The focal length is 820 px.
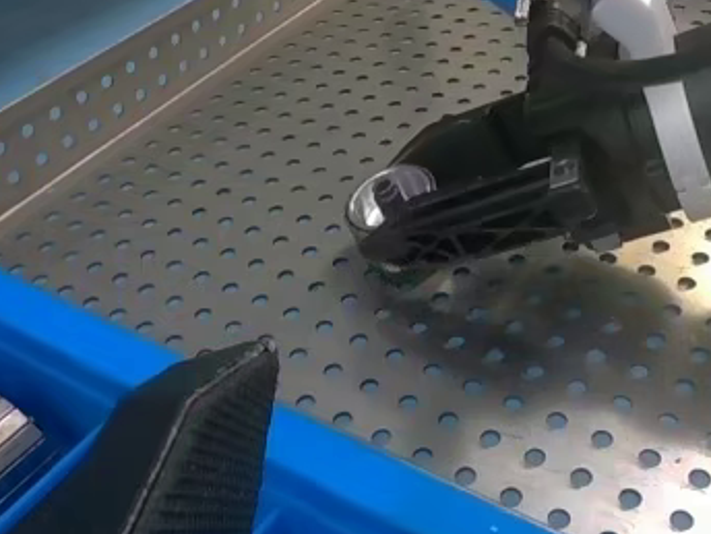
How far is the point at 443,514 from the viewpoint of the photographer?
0.518ft

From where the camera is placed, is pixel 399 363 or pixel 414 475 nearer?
pixel 414 475

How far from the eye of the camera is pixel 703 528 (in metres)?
0.203

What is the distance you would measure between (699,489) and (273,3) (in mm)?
366

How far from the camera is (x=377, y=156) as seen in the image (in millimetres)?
364

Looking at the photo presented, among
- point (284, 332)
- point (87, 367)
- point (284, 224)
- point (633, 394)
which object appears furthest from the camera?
point (284, 224)

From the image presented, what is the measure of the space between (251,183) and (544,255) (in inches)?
5.46

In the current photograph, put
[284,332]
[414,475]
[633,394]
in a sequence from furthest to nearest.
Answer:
[284,332]
[633,394]
[414,475]

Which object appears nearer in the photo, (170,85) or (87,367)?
(87,367)

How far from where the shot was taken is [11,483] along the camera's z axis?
0.228 meters

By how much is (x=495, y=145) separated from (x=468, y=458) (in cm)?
9.9

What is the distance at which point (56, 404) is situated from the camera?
23.2cm

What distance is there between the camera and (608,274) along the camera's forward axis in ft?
0.926

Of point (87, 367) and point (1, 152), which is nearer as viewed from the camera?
point (87, 367)

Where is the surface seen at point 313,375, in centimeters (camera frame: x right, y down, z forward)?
(-1.4, 3.6, 27.1)

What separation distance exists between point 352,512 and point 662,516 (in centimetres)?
9.4

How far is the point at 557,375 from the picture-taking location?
25.1cm

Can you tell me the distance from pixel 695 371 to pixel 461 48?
0.800 feet

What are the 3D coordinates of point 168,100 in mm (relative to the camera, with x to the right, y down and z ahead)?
(-95, -85, 431)

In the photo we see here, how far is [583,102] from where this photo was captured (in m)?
0.224

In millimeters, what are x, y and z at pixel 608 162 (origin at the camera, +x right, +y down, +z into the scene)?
(75, -31, 233)

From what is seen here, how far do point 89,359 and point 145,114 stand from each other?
238 mm

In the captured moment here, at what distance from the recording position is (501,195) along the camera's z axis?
24.6 centimetres
